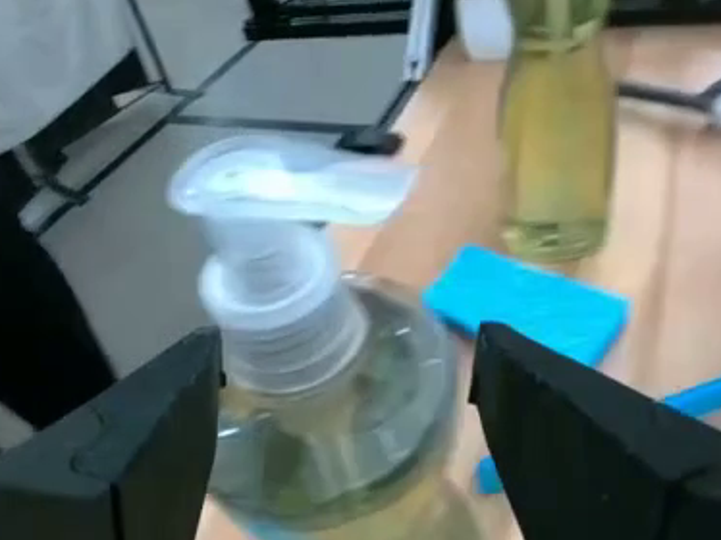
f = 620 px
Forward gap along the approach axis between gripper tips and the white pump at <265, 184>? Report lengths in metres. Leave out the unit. 0.008
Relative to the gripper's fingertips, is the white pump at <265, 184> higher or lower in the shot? higher
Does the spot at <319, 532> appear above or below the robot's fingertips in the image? below
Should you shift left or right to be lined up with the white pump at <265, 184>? left
